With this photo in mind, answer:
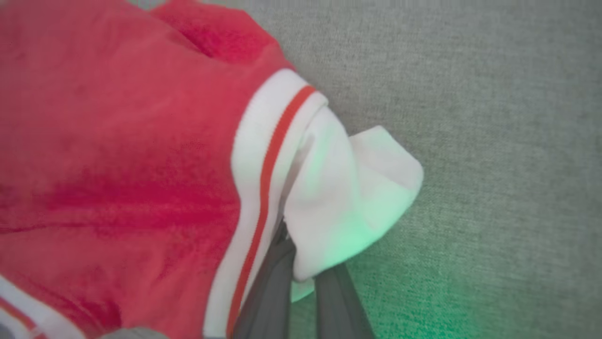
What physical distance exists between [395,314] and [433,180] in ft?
0.179

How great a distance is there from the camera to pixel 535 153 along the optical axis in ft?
0.306

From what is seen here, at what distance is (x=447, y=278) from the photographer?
0.088m

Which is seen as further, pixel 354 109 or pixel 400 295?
pixel 354 109

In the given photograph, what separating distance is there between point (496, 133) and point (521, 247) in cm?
4.6

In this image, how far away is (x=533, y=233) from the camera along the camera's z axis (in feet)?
0.284

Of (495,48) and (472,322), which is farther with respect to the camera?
(495,48)

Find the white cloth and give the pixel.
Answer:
(348,197)

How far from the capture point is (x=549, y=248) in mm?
85

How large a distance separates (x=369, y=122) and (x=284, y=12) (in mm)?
87

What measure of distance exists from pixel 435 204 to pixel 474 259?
0.024 meters

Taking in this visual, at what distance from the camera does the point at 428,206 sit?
0.310 feet

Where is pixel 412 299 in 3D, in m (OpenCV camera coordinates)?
(0.042, 0.050, 0.088)

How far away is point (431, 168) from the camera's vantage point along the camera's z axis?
0.321 ft

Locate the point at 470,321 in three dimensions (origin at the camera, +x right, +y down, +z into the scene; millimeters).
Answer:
(62, 56, 83)

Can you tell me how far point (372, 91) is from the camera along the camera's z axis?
0.366ft

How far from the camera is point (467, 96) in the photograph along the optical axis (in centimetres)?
10.4
